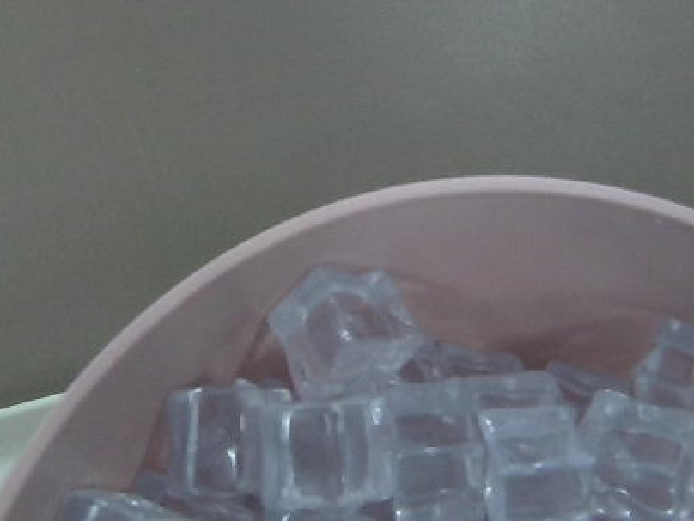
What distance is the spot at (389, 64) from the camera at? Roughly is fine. It's 0.28 meters away.
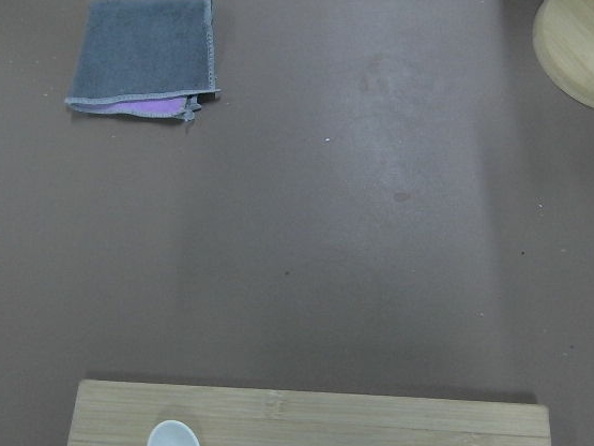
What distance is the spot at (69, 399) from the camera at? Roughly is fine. It's 0.37 meters away.
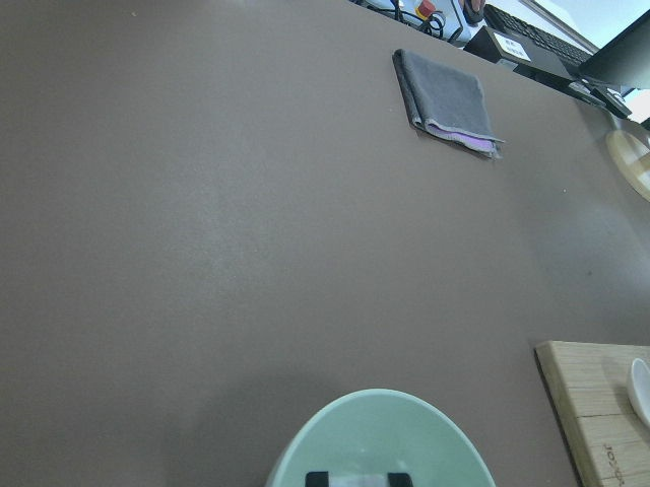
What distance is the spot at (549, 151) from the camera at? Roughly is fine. It's 0.63 meters away.
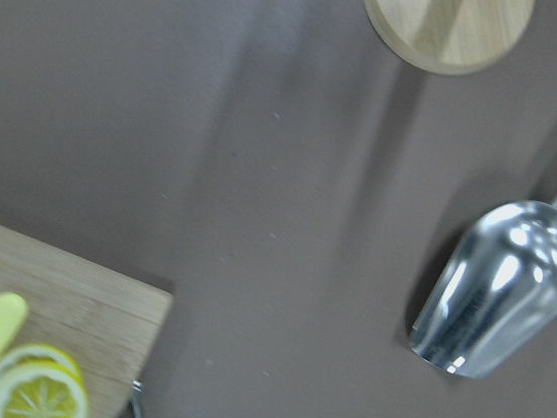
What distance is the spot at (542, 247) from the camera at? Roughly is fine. It's 0.36 meters away.
